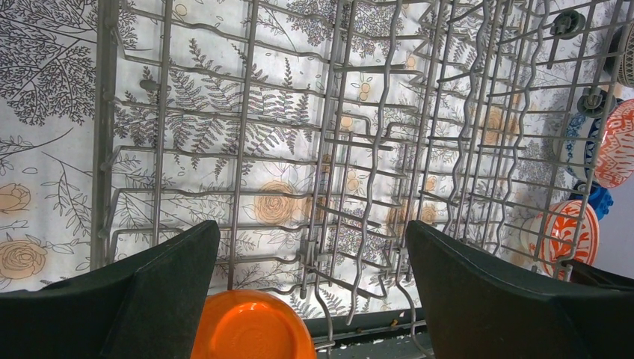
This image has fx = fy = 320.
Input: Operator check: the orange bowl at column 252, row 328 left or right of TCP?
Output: left
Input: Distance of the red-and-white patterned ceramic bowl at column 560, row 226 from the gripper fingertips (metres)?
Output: about 0.435 m
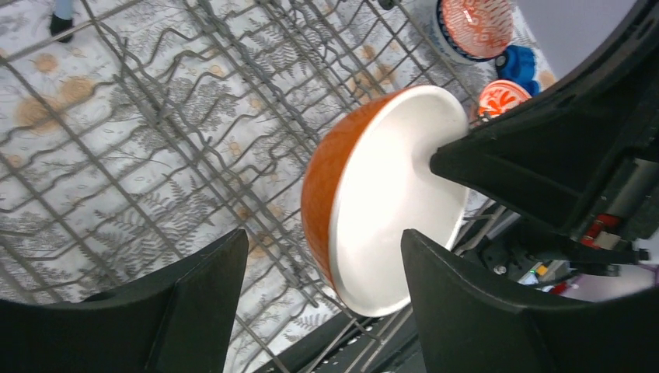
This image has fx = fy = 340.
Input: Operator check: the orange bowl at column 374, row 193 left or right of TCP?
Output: right
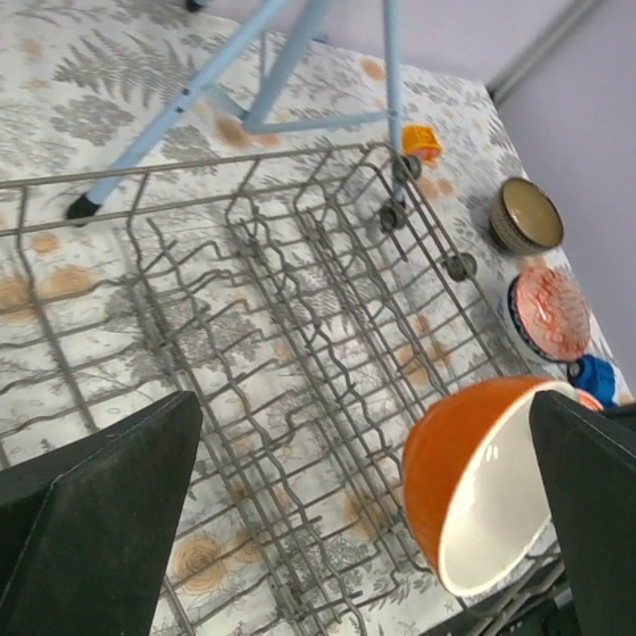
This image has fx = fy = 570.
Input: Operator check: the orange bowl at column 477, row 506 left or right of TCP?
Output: right
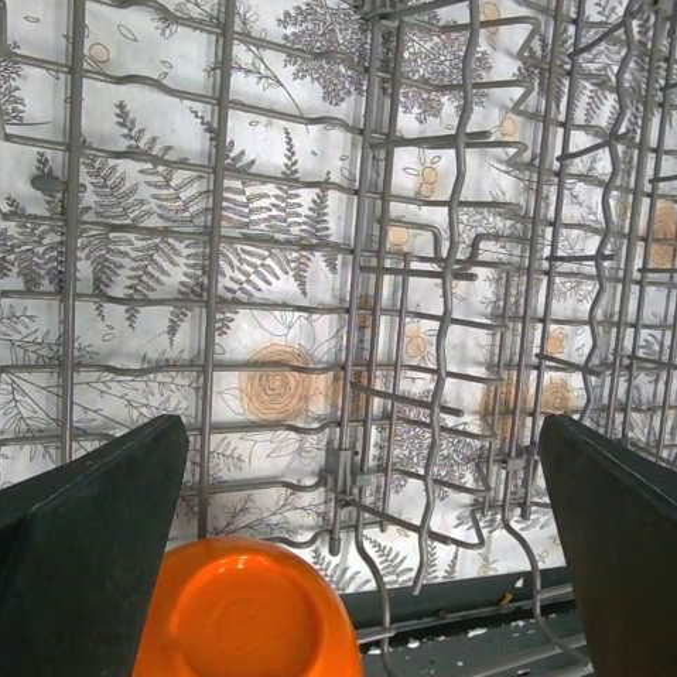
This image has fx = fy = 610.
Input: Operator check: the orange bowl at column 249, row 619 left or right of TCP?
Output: left
